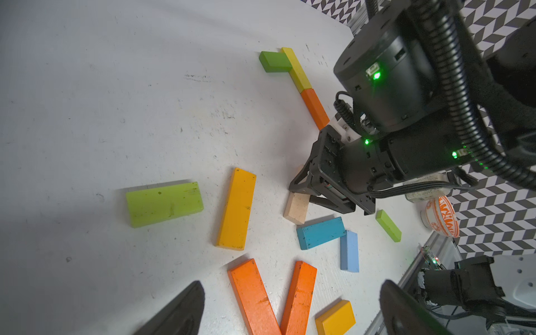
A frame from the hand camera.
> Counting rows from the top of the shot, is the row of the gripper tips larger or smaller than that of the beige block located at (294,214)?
larger
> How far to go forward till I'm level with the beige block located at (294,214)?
0.156 m
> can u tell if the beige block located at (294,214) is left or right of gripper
right
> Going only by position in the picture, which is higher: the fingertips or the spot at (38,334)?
the fingertips
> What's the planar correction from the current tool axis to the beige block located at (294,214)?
right 0.019 m, down 0.079 m
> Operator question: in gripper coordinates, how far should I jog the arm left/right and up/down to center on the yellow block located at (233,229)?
left 0.055 m, down 0.057 m
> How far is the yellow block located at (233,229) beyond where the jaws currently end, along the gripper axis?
0.101 m
